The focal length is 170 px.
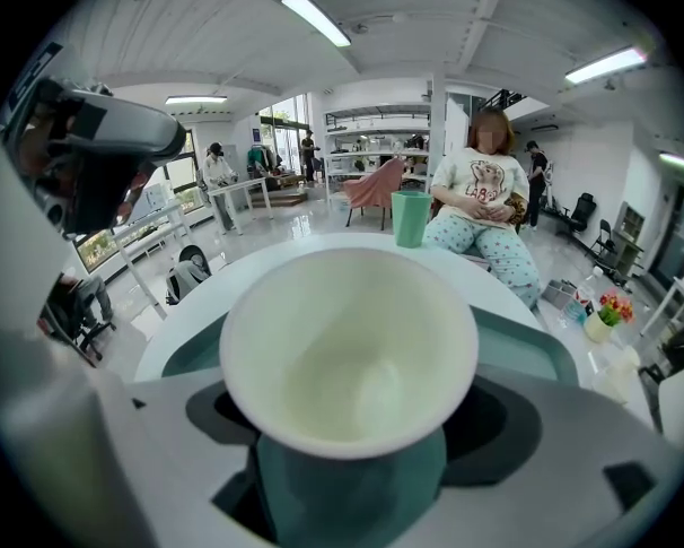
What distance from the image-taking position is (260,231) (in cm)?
250.0

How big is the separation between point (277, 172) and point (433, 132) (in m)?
4.45

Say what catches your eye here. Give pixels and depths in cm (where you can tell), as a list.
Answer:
- cup (349,351)
- seated person (479,203): 59.9 cm
- tray (525,344)

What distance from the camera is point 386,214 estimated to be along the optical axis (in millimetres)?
2567

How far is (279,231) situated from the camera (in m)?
2.39

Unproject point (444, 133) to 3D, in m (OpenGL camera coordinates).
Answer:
(1.712, 2.397, -2.150)

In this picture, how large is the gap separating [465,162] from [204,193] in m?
3.46

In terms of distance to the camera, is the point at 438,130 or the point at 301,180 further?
the point at 301,180

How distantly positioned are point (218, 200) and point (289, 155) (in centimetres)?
411.8

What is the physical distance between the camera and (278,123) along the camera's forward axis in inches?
175.92

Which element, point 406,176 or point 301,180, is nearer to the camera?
point 406,176

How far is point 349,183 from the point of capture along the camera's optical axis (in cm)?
193.8

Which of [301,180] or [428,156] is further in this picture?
[301,180]

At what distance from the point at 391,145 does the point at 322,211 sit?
1.72m

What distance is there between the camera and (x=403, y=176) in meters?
2.60

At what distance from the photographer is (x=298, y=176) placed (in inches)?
189.18

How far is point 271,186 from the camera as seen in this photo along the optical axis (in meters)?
4.50

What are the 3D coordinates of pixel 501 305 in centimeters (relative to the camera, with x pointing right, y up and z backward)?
(19.2, -3.8, -15.7)
